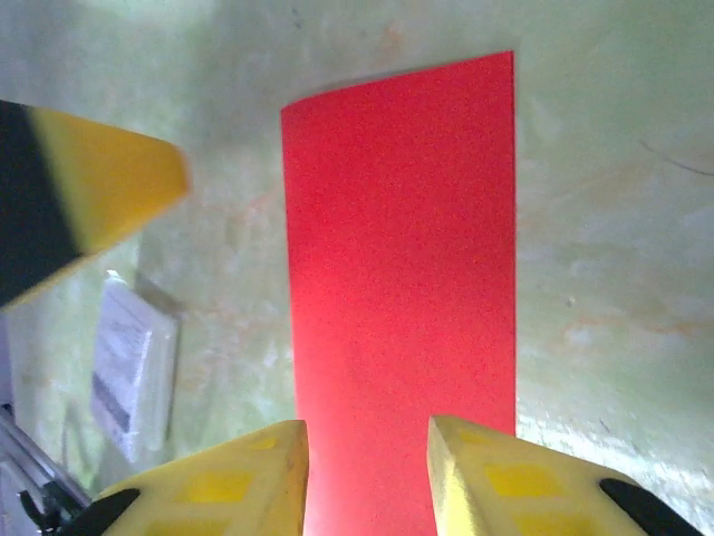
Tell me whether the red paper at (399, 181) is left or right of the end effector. right
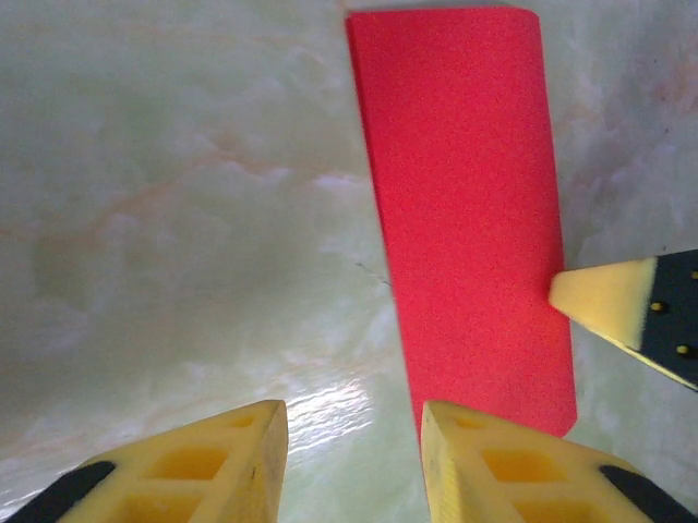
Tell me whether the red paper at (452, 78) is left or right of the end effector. right
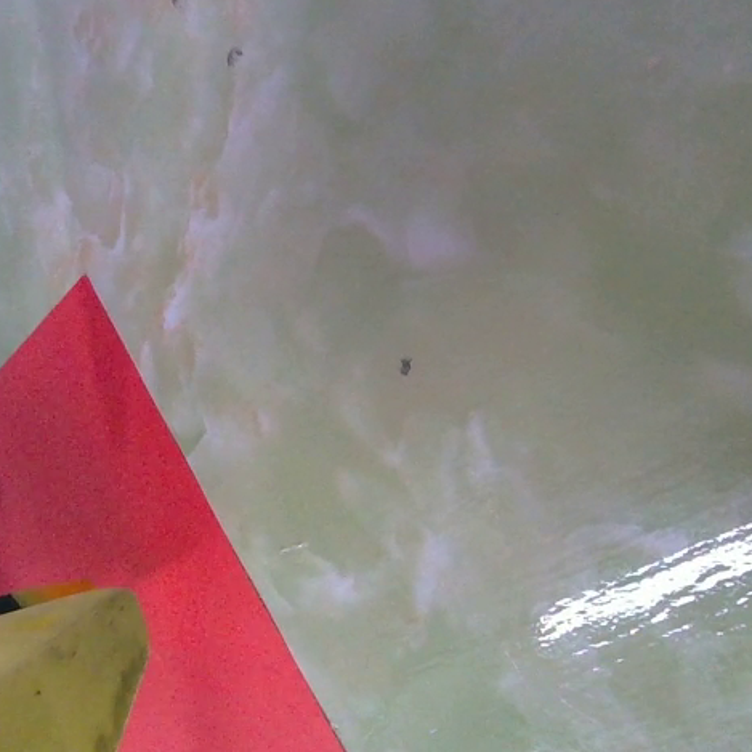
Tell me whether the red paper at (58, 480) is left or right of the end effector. left
